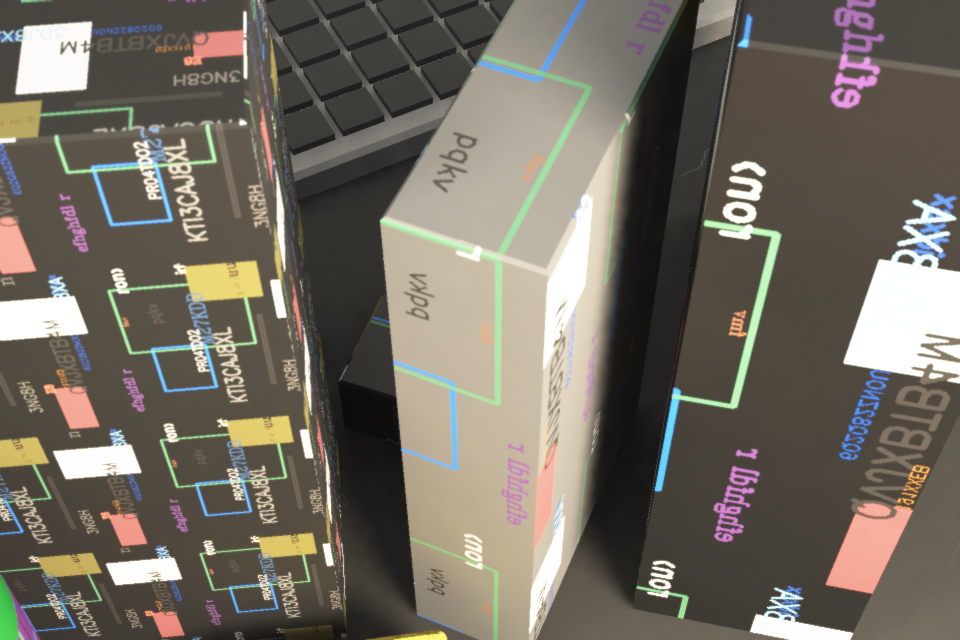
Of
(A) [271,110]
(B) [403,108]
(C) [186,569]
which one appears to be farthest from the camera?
(B) [403,108]

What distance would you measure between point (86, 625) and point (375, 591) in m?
0.081

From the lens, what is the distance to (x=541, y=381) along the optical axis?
294 millimetres

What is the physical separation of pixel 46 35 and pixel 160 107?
29mm

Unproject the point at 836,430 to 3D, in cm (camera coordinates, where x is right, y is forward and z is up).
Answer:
(7.9, 32.3, -2.5)

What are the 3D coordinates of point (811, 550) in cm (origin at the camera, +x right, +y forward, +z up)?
(8.4, 36.7, -5.8)

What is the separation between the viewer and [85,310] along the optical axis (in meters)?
0.279

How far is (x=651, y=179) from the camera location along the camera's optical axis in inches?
13.38

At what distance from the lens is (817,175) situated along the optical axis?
26.0 centimetres

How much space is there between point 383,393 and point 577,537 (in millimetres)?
71

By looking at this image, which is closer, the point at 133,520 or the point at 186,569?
the point at 133,520

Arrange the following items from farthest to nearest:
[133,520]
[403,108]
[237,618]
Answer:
1. [403,108]
2. [237,618]
3. [133,520]

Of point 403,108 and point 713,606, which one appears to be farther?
point 403,108

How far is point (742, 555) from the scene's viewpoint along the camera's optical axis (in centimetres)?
37.7

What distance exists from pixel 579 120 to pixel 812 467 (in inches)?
4.16

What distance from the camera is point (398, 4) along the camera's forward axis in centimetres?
54.2

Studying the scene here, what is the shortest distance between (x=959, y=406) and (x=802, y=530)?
6.7 centimetres

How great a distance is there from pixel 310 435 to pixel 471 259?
0.256 feet

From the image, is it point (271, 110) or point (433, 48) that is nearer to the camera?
point (271, 110)

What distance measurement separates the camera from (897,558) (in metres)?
0.425

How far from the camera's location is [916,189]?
258 millimetres

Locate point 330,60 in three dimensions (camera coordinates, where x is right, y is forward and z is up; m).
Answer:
(-0.054, 0.525, 0.094)

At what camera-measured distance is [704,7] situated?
1.788ft
